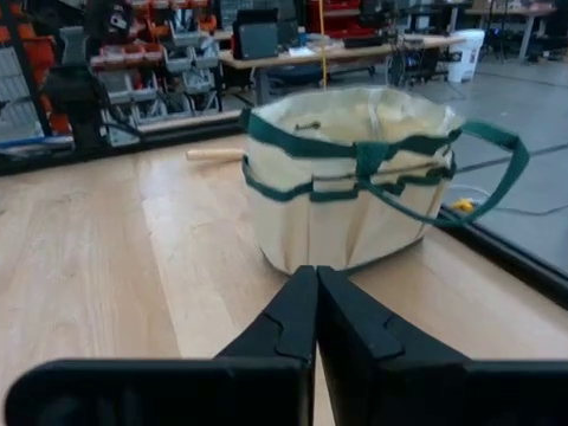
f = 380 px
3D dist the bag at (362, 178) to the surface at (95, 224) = 0.35 meters.
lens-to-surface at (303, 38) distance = 2.86 meters.
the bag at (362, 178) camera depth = 0.28 meters.
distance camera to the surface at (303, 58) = 2.35 meters.
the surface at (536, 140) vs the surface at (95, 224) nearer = The surface at (95, 224).
